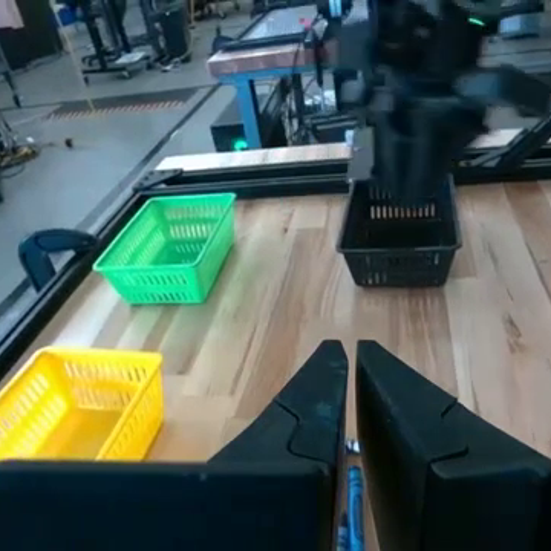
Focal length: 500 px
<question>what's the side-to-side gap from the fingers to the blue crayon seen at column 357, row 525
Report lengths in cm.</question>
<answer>2.0 centimetres to the right or so.</answer>
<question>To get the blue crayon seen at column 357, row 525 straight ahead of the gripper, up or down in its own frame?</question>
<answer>Move down.</answer>
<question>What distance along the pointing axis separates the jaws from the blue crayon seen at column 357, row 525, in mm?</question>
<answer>About 134 millimetres along the axis.</answer>
